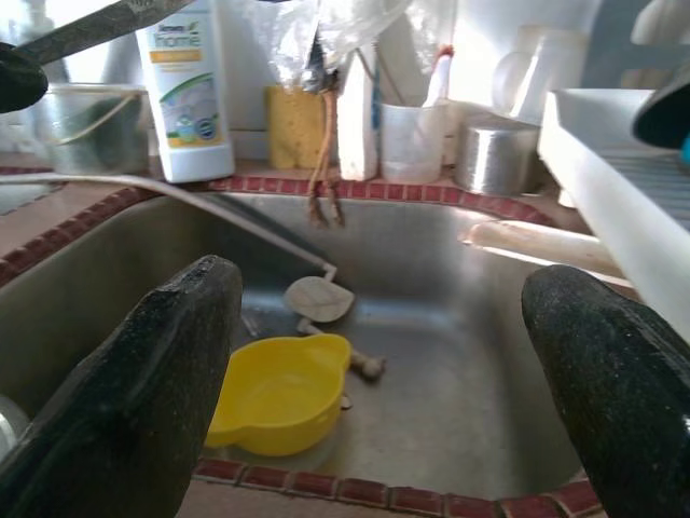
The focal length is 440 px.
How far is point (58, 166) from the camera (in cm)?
47.2
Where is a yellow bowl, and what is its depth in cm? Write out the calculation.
Pixel: (278, 404)
Endpoints: (269, 456), (287, 337)
Span in pixels = √((287 − 269)² + (456 − 337)²) = 120 px
Real span ≈ 10.6 cm
Depth = focal length × real span / span in pixels = 440 × 10.6 / 120 = 38.9 cm
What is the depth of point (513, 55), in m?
0.42
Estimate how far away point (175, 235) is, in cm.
48.7
